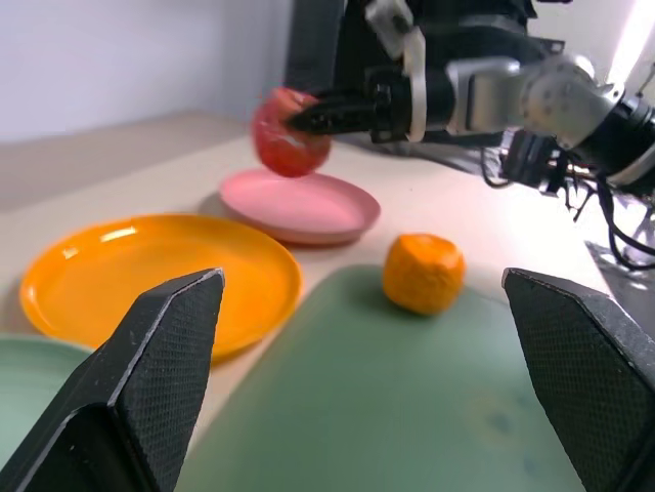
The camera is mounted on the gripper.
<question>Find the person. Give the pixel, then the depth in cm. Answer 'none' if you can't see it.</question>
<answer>none</answer>
